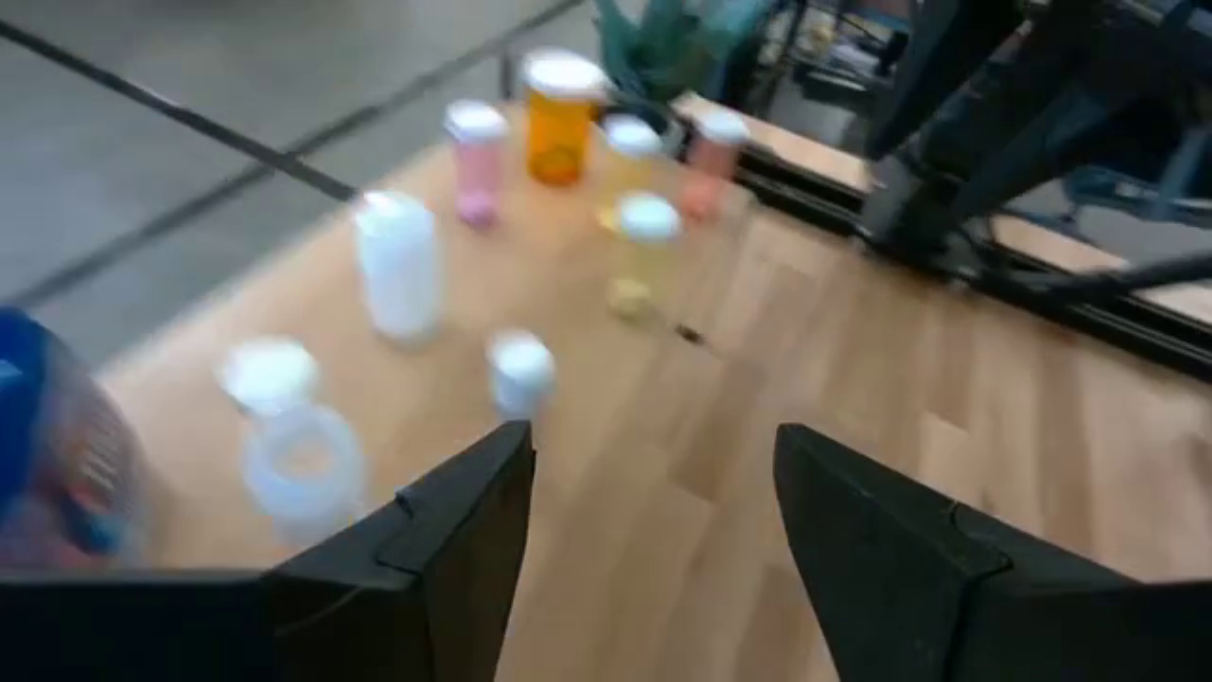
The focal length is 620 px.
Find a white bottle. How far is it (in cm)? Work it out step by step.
Pixel: (398, 233)
Endpoints: (398, 194), (398, 340)
Span in pixels = 340 − 194 = 146 px
Physical span ≈ 6.7 cm
Distance from the camera = focal length × physical span ÷ span in pixels = 620 × 6.7 ÷ 146 = 28.5 cm
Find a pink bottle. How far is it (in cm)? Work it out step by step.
Pixel: (478, 125)
Endpoints: (476, 103), (476, 226)
Span in pixels = 226 − 103 = 123 px
Physical span ≈ 6.8 cm
Distance from the camera = focal length × physical span ÷ span in pixels = 620 × 6.8 ÷ 123 = 34.3 cm
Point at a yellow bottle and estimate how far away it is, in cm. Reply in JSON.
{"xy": [633, 141], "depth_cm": 32.0}
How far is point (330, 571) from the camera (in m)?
0.058
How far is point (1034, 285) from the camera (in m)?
0.617
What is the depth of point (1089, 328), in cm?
61.8
